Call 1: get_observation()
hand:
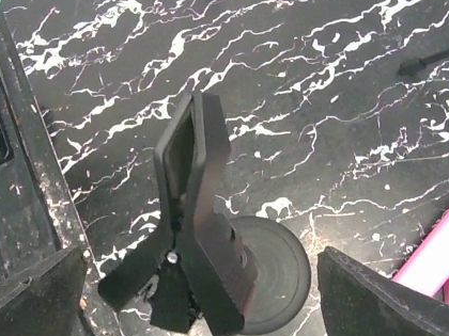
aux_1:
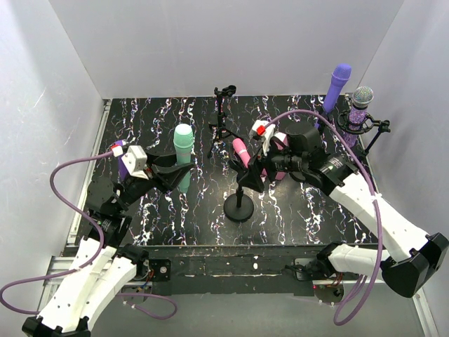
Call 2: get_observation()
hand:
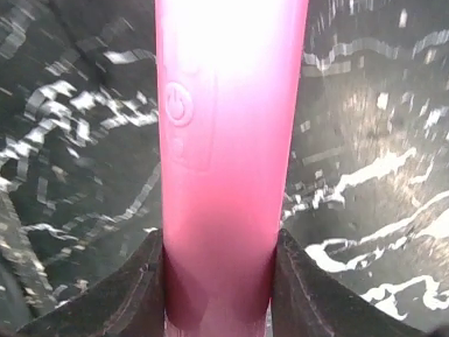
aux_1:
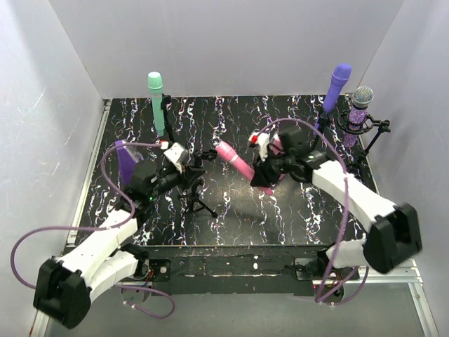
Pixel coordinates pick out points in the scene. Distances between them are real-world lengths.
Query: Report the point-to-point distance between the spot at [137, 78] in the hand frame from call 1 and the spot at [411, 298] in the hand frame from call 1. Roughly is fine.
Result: 17in
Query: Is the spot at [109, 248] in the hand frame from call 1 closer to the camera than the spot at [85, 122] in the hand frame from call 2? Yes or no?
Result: no
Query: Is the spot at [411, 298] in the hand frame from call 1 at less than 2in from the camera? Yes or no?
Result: no
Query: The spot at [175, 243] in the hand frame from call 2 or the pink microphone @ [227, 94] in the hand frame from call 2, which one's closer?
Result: the pink microphone @ [227, 94] in the hand frame from call 2
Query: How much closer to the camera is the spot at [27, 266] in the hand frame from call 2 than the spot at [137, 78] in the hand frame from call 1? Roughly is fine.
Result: 5in
